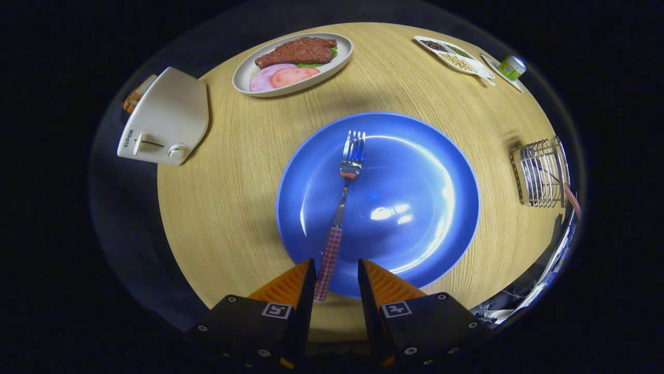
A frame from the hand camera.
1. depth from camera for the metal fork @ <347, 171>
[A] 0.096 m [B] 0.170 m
B
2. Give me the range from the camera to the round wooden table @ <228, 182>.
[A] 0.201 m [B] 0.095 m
A
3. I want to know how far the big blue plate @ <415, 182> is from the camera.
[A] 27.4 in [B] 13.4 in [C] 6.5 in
C
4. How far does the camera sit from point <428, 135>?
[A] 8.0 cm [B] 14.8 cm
B
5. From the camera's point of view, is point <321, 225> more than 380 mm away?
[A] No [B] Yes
A
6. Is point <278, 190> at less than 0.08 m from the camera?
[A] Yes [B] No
B
